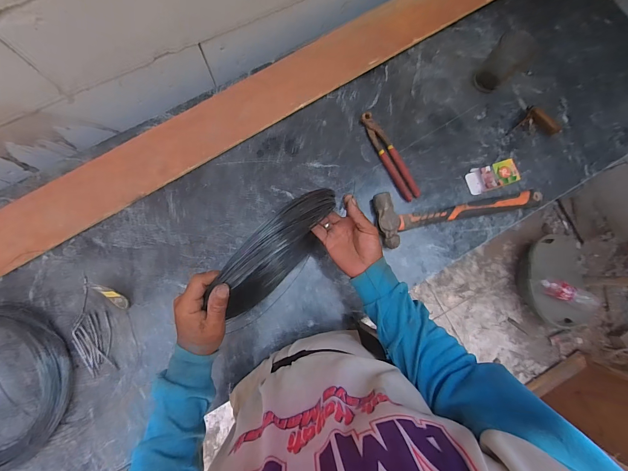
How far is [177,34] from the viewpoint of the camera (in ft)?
2.164

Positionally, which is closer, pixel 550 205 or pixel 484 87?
pixel 484 87

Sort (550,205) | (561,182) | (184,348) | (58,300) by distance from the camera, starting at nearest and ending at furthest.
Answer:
1. (184,348)
2. (58,300)
3. (561,182)
4. (550,205)

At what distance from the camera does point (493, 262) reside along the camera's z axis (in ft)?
4.778

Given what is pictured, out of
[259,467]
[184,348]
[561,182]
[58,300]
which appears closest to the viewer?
[259,467]

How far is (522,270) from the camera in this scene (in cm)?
144.1

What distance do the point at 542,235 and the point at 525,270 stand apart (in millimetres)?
190

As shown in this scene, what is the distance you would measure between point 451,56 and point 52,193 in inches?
37.03

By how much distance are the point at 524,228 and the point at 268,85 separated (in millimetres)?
1374

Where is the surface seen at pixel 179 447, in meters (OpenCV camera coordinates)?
(-0.159, 0.251, 0.366)

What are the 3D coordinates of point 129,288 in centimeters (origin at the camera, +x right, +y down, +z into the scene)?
(-37.8, 10.8, 63.5)

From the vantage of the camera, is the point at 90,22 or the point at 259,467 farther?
the point at 90,22

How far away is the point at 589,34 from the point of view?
73.7 centimetres

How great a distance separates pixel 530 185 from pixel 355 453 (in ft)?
2.320

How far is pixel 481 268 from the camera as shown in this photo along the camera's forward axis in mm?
1452

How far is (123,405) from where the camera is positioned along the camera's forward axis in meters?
0.593

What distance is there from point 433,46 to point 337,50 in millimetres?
240

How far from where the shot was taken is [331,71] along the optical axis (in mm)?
700

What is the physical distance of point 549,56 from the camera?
72.3 cm

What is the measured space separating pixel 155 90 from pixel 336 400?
0.805 m

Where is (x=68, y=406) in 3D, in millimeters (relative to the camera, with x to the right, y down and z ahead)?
(-463, 324, 585)

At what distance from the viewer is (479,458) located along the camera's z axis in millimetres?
225

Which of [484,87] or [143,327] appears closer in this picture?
[143,327]
